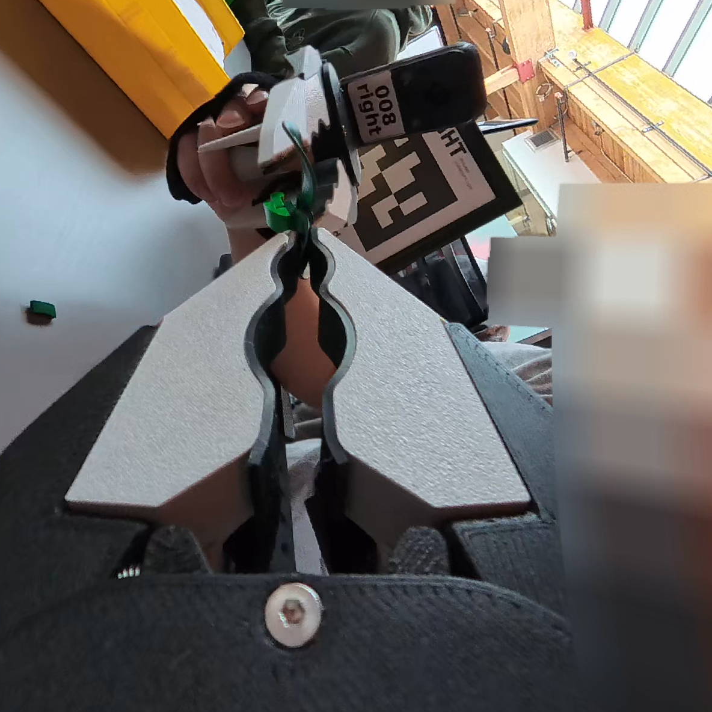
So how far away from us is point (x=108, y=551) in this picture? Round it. 6 centimeters
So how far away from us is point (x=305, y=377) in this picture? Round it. 48 centimeters
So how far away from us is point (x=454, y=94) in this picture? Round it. 27 centimeters
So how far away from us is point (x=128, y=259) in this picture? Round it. 36 centimeters
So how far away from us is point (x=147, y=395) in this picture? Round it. 8 centimeters
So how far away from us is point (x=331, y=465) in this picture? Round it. 8 centimeters
